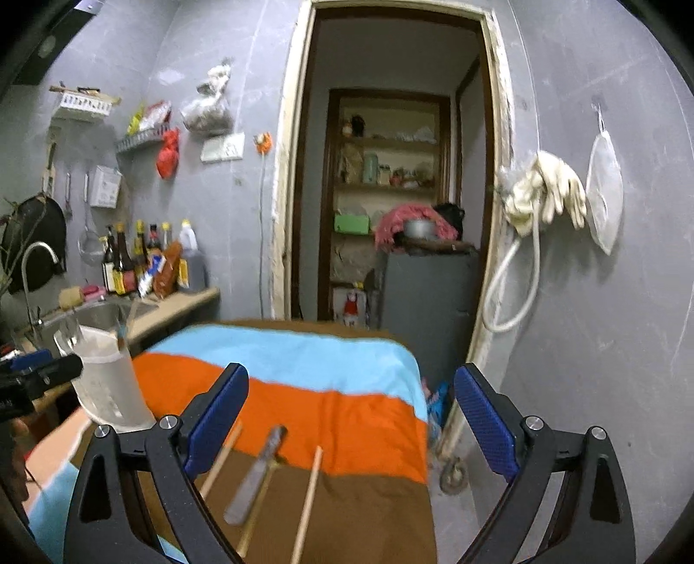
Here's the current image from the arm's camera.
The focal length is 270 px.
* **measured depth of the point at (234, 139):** 29 inches
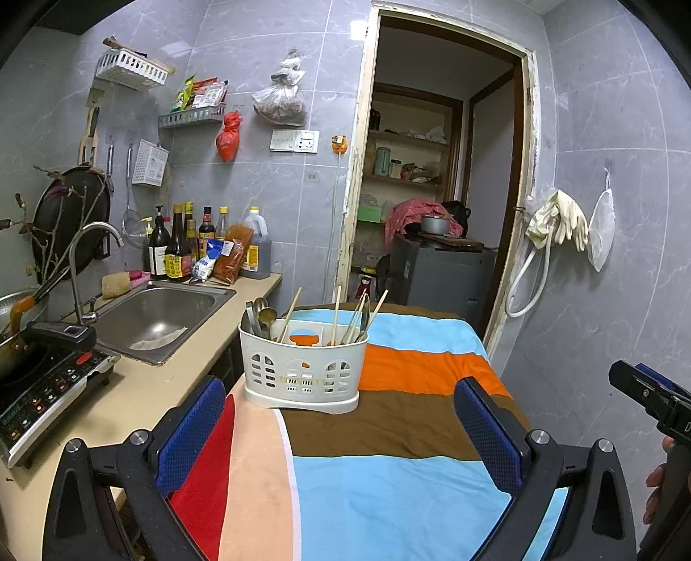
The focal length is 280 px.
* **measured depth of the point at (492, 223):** 60 inches
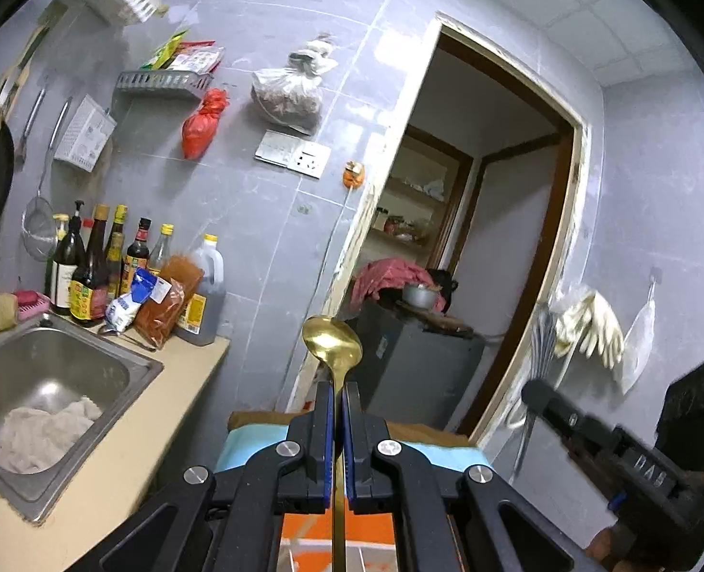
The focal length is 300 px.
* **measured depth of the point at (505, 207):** 61 inches
